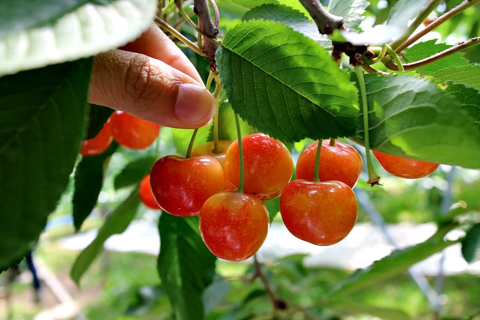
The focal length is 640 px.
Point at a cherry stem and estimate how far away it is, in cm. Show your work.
Pixel: (366, 127)
Edge pixels: (359, 65), (372, 185)
Apparent size = √((372 - 359)² + (185 - 65)²) = 121 px
Physical size ≈ 3.9 cm
Distance from the camera = focal length · physical size / apparent size = 640 · 3.9 / 121 = 20.6 cm
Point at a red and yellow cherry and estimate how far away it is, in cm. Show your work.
Pixel: (318, 210)
Edge pixels: (280, 203), (355, 217)
Apparent size = √((355 - 280)² + (217 - 203)²) = 76 px
Physical size ≈ 2.6 cm
Distance from the camera = focal length · physical size / apparent size = 640 · 2.6 / 76 = 21.9 cm
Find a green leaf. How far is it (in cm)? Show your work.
Pixel: (285, 83)
Edge pixels: (223, 41), (354, 129)
Apparent size = √((354 - 223)² + (129 - 41)²) = 158 px
Physical size ≈ 5.1 cm
Distance from the camera = focal length · physical size / apparent size = 640 · 5.1 / 158 = 20.7 cm
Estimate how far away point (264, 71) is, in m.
0.21
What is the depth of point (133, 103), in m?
0.24
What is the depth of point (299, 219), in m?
0.22
